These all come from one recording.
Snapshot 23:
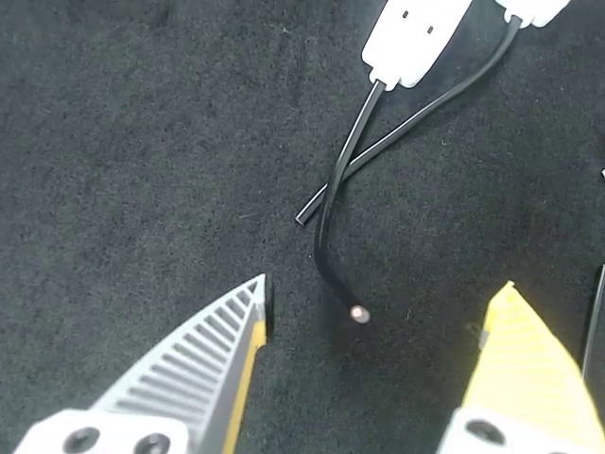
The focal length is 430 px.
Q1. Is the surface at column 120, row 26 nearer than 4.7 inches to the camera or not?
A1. no

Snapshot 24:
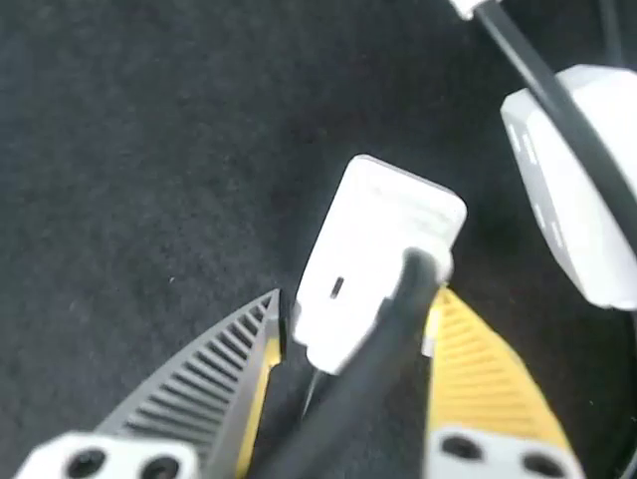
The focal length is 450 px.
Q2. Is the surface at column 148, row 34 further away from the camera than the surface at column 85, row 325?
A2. no

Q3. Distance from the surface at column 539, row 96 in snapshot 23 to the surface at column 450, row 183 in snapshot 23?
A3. about 2.3 inches

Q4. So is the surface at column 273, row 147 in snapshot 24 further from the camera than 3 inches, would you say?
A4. yes

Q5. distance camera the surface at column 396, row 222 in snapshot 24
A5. about 4.1 inches

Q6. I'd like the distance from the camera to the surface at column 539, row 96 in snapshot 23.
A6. about 7.6 inches

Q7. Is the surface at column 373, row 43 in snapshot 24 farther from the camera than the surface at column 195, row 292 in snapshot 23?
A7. no

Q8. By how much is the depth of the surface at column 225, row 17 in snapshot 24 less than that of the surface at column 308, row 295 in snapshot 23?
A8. 2.5 inches

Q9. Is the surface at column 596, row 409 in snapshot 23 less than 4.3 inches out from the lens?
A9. no

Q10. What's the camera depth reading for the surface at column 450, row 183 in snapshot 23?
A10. about 7.3 inches

